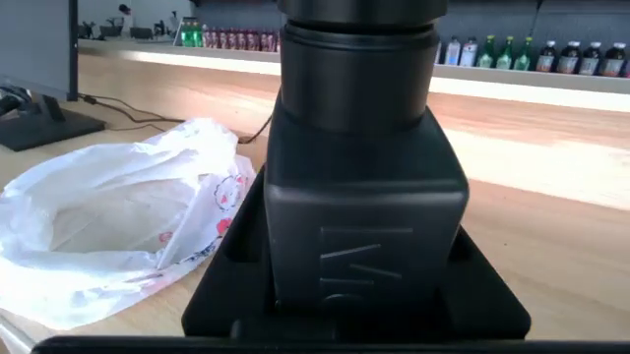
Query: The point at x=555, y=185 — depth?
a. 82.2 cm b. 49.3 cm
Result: b
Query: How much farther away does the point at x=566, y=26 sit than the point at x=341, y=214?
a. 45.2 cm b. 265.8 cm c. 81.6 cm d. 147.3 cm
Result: d
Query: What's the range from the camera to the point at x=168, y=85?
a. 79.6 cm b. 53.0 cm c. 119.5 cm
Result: a
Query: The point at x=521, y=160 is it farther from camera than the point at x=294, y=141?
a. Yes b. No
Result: a
